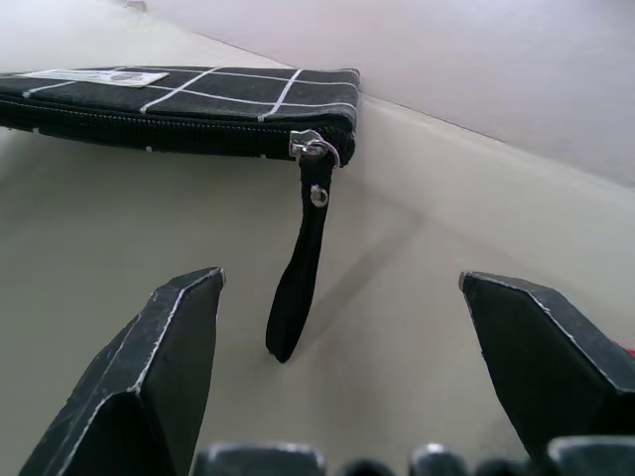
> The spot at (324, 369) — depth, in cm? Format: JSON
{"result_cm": 13.2}
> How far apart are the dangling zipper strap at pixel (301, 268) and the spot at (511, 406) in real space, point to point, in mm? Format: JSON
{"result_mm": 70}
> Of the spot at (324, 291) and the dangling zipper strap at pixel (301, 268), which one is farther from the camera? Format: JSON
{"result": "spot at (324, 291)"}
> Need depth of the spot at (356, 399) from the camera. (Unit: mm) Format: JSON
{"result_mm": 125}
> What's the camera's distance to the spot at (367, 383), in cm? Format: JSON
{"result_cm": 12.7}
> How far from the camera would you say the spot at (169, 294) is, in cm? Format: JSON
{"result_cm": 7.4}
